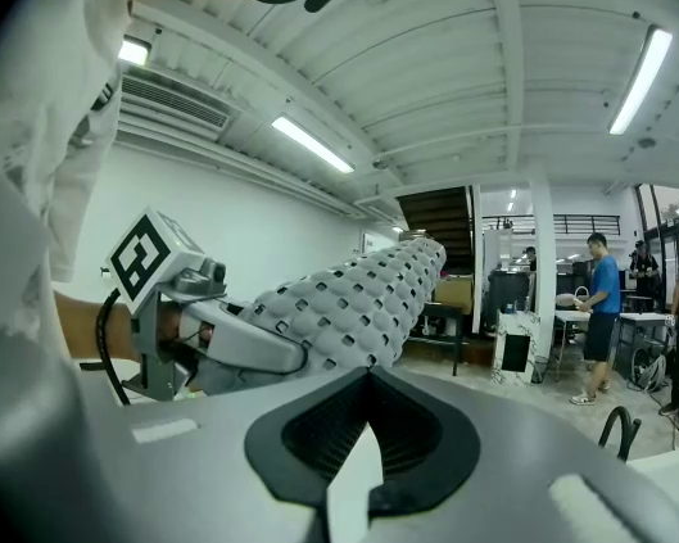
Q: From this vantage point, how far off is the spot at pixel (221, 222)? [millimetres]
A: 2549 mm.
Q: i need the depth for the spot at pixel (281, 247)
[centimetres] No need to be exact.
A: 324 cm or so.
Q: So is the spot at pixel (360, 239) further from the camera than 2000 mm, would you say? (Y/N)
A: Y
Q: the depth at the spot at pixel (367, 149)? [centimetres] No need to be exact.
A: Depth: 211 cm.
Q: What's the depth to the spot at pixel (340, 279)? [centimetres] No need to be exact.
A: I'd estimate 20 cm.
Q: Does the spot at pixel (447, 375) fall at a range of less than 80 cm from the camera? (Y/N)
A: N
